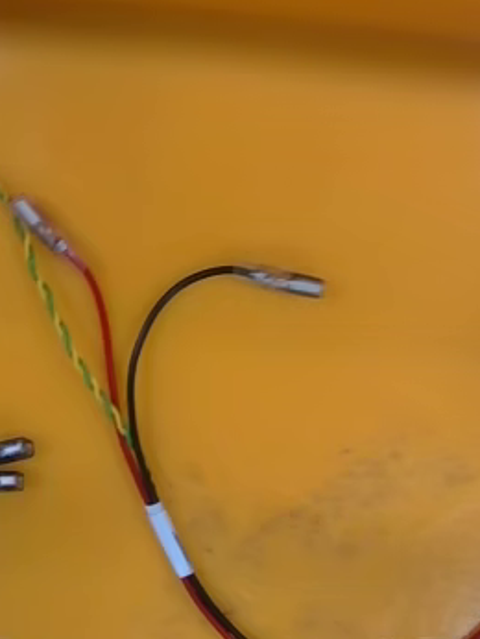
Distance from camera to point (x=170, y=425): does it exceed 30cm? -> no
Point (x=126, y=156) — depth? In cm, please. -> 17.3cm
What's the distance to point (x=338, y=50) from the camera position? In cm, please. -> 17.0cm
Looking at this photo, what's the depth of point (x=202, y=311)? In cm, please. -> 18.3cm
What's the 3D distance point (x=440, y=60) to point (x=445, y=460)? In cm, please. -> 10.1cm
I want to know how far point (x=290, y=298) is from the camera. In cm, please. -> 18.3cm
Are the camera and point (x=445, y=460) separated by more than 10cm? -> yes
